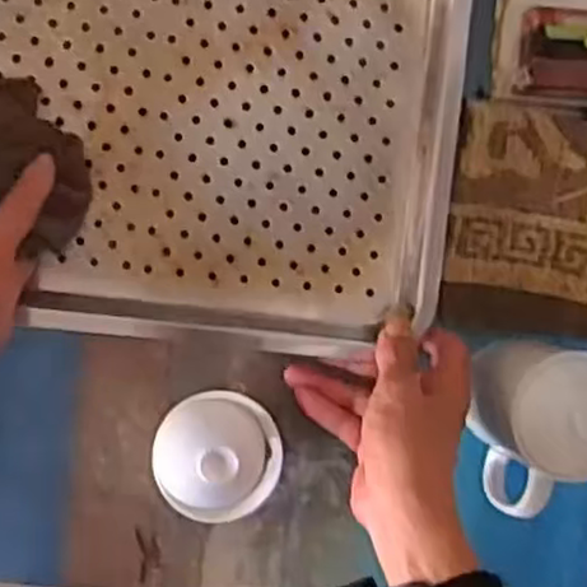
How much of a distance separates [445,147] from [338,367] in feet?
0.518

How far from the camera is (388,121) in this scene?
579 mm

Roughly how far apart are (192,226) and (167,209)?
20 mm

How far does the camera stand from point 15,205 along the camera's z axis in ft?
1.630

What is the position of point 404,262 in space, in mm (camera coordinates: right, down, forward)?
(71, -20, 578)

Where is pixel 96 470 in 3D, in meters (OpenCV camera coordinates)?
(-0.133, 0.120, 0.579)

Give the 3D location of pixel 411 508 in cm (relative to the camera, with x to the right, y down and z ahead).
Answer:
(6.3, 11.6, 48.1)

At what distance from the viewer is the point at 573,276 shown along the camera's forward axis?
62.1cm

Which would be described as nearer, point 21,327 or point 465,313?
point 21,327

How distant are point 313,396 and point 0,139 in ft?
0.843

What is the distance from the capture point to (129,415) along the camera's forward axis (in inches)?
23.05

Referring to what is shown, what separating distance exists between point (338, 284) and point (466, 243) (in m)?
0.098

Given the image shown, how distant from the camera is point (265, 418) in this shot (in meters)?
0.559

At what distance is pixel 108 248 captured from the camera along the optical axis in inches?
21.81

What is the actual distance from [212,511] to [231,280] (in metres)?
0.148

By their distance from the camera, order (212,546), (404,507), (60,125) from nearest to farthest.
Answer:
(404,507) → (60,125) → (212,546)

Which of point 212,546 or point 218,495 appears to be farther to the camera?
point 212,546

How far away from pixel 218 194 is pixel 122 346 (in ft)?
0.406

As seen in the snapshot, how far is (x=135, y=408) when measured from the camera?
0.586 m

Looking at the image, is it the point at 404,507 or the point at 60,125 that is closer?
the point at 404,507

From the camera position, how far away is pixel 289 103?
1.869ft

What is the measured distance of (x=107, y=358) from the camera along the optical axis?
0.584m

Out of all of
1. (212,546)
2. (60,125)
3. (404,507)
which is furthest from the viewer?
(212,546)
